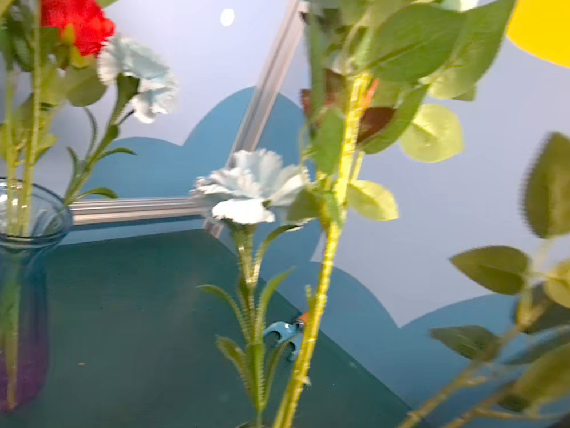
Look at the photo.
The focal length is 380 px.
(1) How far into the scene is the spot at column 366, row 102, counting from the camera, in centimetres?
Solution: About 22.8 centimetres
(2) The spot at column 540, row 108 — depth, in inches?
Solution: About 25.2 inches
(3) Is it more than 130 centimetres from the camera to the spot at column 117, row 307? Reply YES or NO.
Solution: NO
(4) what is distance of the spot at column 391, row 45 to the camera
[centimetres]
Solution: About 20.8 centimetres
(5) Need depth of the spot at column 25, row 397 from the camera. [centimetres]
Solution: About 33.7 centimetres
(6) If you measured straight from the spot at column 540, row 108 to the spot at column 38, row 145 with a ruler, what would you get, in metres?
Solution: About 0.637 metres
